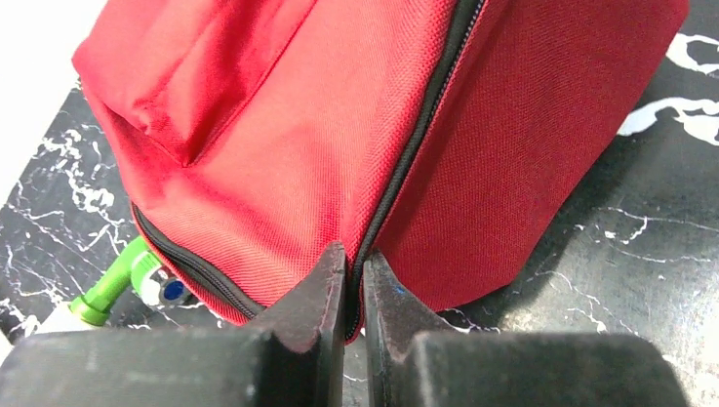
[request] Depth of point [147, 203] from the viewer? Tell me briefly.
[reply] Maybe 20.5 cm.
[request] Let me know the depth of point [71, 296]. Answer in a sentence.
[reply] It's about 37.4 cm away.
[request] Distance of point [20, 139] from the lens? Tell me briefly.
[reply] Somewhere near 49.8 cm.
[request] What's the distance from my viewpoint to point [380, 145]? Answer in a sentence.
[reply] Its depth is about 11.7 cm.
[request] distance point [248, 284] and point [147, 203]
Tell me briefly.
[reply] ~8.0 cm
[request] What's nearer the camera in this picture, point [248, 284] or point [619, 243]? Answer in a sentence.
[reply] Point [248, 284] sits closer.
